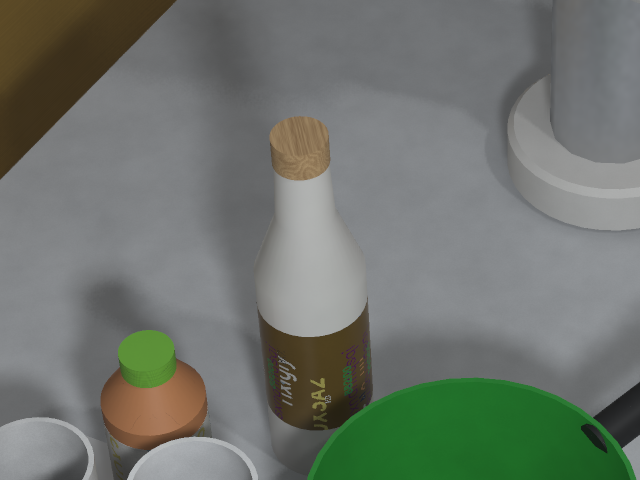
Between the spot at pixel (108, 201) and the bottle near (310, 301), the greater distance from the camera belongs to the spot at pixel (108, 201).
The estimated depth of the spot at pixel (303, 144) from the camera is 117 cm.
Looking at the spot at pixel (406, 60) and the spot at pixel (159, 447), the camera sits closer to the spot at pixel (159, 447).
The camera is separated from the spot at pixel (498, 213) by 146 cm.
In this image, the depth of the spot at pixel (279, 293) is roughly 122 cm.
The range from the camera to the spot at pixel (626, 158) is 143 cm.
